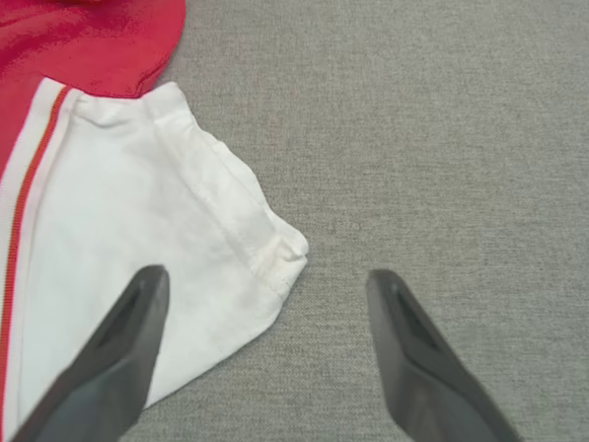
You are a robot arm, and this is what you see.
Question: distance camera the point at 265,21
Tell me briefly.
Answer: From the viewpoint of this photo, the point at 265,21 is 0.281 m away.

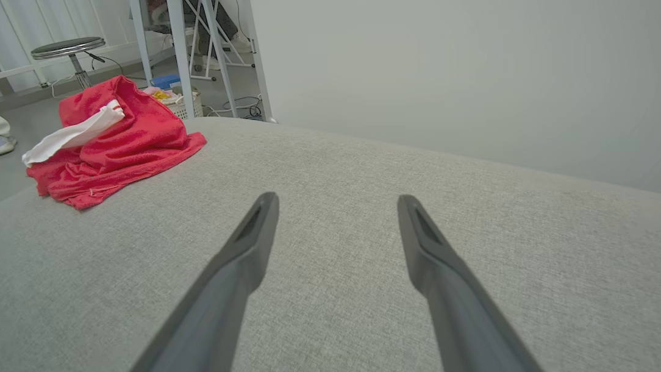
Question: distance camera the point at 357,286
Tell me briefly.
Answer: From the viewpoint of this photo, the point at 357,286 is 0.224 m away.

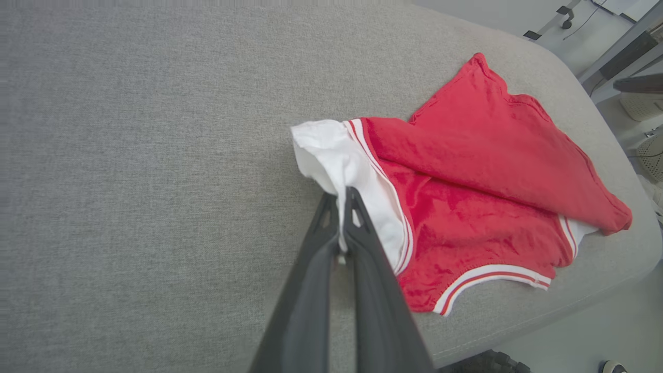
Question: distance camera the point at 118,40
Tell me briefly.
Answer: From the viewpoint of this photo, the point at 118,40 is 0.205 m away.

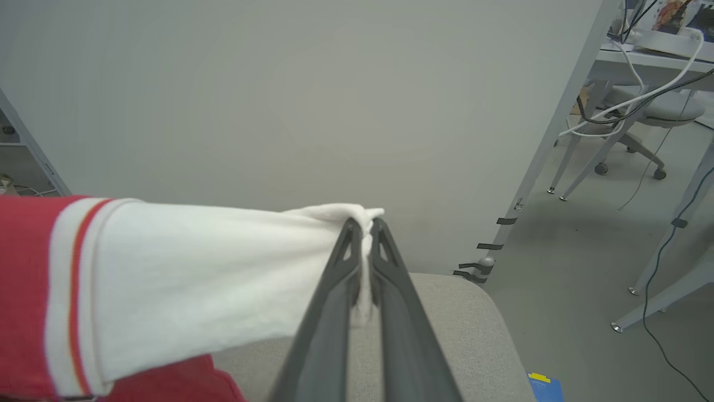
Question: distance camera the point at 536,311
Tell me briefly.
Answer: From the viewpoint of this photo, the point at 536,311 is 1.032 m away.

